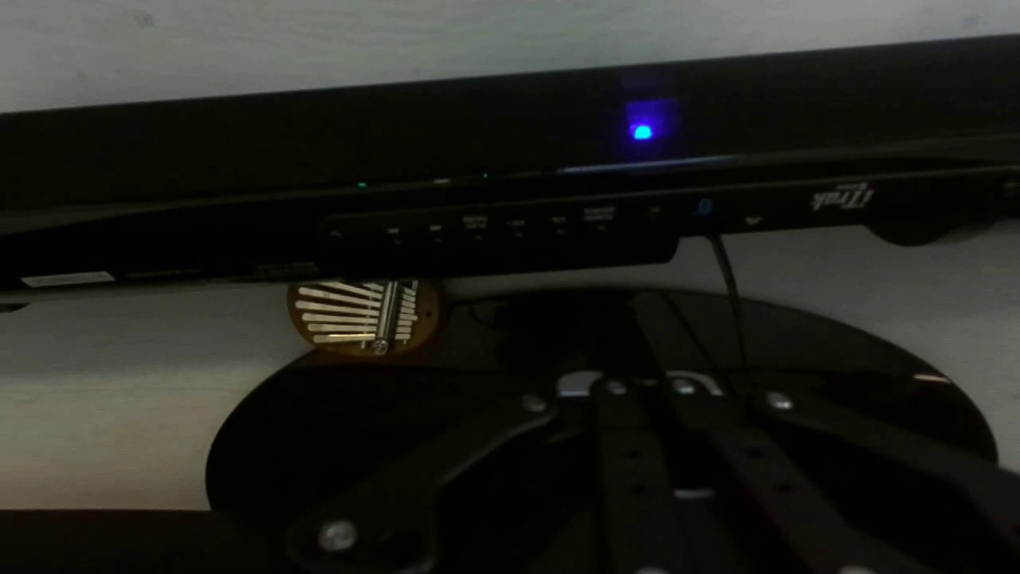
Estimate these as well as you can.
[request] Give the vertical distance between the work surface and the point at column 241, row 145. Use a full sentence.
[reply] Relative to the work surface, the height of the point at column 241, row 145 is 6.4 centimeters.
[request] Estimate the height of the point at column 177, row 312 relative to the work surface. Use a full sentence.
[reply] Measured up from the work surface, the point at column 177, row 312 is at 0.0 centimeters.
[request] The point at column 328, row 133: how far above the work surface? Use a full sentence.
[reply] Relative to the work surface, the height of the point at column 328, row 133 is 6.2 centimeters.
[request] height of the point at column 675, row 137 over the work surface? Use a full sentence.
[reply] Measured up from the work surface, the point at column 675, row 137 is at 7.6 centimeters.
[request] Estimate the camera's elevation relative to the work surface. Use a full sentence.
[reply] The camera is 26.5 centimeters above the work surface.
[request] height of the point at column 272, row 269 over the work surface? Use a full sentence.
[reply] Relative to the work surface, the height of the point at column 272, row 269 is 7.7 centimeters.
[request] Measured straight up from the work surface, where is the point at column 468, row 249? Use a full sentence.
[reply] Measured up from the work surface, the point at column 468, row 249 is at 8.1 centimeters.
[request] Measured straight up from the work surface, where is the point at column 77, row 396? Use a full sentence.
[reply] Measured up from the work surface, the point at column 77, row 396 is at 0.0 centimeters.
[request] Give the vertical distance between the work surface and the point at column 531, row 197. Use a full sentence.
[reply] Measured up from the work surface, the point at column 531, row 197 is at 8.6 centimeters.
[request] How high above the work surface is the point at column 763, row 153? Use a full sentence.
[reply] The point at column 763, row 153 is 8.5 centimeters above the work surface.
